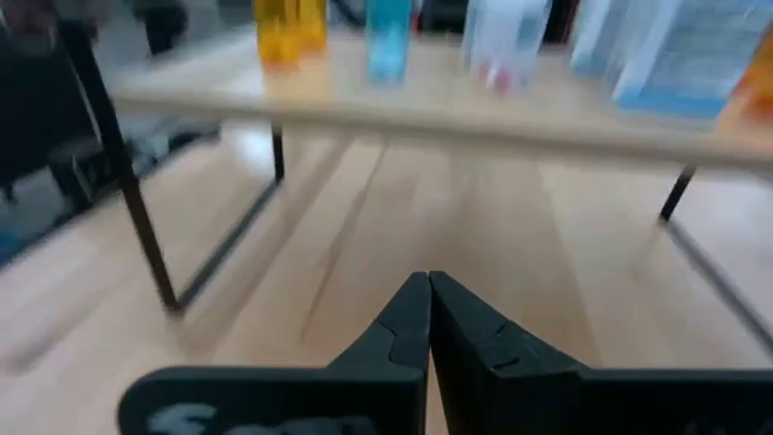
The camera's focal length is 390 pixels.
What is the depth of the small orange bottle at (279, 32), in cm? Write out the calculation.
True span: about 2.2 cm
Endpoints: (258, 34), (297, 32)
Span in pixels = sqrt((297 - 258)^2 + (34 - 32)^2) = 39 px
Depth = focal length * true span / span in pixels = 390 * 2.2 / 39 = 22.0 cm
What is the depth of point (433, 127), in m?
0.163
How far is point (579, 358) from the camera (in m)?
0.240
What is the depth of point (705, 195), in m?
0.445
